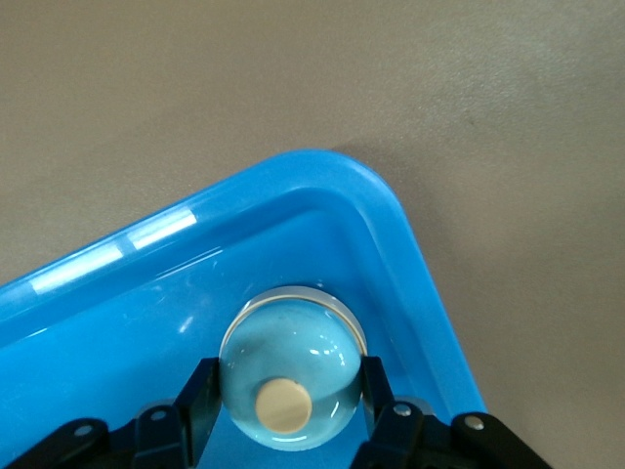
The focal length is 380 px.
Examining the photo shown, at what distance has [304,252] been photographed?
166 millimetres

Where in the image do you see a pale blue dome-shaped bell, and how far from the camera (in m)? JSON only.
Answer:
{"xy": [291, 376], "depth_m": 0.134}

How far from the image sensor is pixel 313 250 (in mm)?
166

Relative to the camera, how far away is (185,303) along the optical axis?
175 millimetres

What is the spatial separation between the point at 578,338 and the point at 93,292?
0.212 metres

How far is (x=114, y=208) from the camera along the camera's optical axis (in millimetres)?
174

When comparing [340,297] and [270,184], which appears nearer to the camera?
[270,184]

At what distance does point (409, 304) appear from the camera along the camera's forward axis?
13.6cm

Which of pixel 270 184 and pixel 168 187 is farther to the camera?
pixel 168 187

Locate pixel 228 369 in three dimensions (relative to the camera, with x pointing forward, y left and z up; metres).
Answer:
(0.141, 0.032, -0.050)

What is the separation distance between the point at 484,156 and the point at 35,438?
0.840 feet

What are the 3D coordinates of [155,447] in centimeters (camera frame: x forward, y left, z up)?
(9.2, 3.9, -5.2)

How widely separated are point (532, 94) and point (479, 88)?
2.1cm

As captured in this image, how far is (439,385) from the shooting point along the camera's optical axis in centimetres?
14.0

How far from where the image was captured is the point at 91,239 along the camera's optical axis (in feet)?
0.582

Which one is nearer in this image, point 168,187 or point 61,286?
point 61,286

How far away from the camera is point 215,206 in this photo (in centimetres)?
13.4

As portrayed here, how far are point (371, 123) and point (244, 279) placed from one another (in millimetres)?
88
